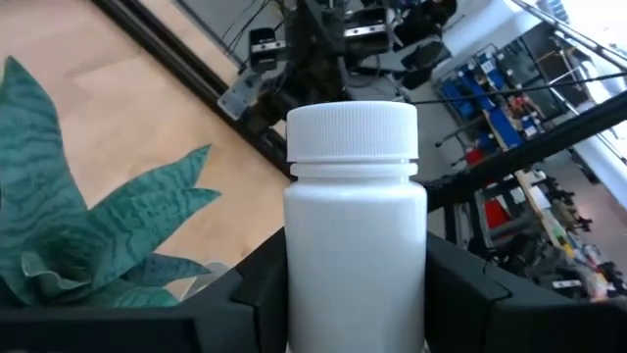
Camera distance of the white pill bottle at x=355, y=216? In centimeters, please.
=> about 7.5 cm
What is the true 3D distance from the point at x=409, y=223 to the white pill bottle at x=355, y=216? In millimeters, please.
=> about 14 mm
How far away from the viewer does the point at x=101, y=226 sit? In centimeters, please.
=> about 21.3 cm
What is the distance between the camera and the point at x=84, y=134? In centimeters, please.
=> about 41.2 cm
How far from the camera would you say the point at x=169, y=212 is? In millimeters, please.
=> about 214 mm
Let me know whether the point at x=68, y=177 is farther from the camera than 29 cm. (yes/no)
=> no
